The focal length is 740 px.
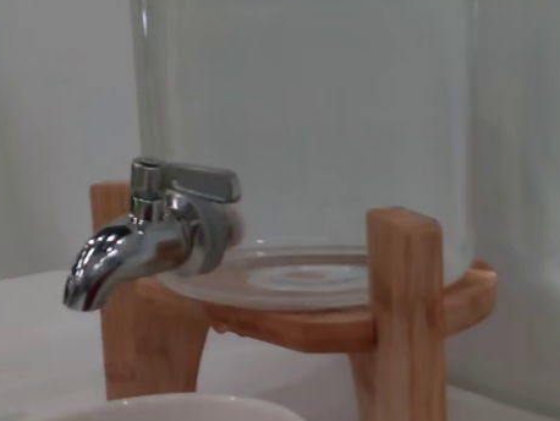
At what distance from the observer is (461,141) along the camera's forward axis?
1.013ft

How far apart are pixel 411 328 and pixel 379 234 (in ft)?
0.12

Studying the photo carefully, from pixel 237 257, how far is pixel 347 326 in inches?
2.09

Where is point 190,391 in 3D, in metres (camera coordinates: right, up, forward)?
(-0.046, -0.093, 0.387)

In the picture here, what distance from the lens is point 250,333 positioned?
0.982 ft

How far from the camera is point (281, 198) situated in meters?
0.29

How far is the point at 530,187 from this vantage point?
423 mm

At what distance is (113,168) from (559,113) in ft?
1.46

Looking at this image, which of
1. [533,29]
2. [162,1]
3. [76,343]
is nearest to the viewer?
[162,1]

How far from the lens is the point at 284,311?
0.960 ft

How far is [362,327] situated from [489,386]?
0.735ft

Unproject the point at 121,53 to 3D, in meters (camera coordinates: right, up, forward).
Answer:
(-0.144, 0.143, 0.675)

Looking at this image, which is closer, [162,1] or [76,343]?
[162,1]

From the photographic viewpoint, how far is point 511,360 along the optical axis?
45.5 cm

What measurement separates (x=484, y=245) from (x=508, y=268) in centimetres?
1.9

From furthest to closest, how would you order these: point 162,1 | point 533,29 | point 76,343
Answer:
point 76,343, point 533,29, point 162,1

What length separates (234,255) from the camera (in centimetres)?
29.9

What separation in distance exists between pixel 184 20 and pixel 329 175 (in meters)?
0.08

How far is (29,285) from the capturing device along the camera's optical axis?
75.3 centimetres

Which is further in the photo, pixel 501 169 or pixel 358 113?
pixel 501 169

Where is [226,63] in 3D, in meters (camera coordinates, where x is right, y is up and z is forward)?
(-0.021, 0.057, 0.285)

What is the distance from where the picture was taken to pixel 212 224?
11.49 inches

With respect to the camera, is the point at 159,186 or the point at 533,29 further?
the point at 533,29
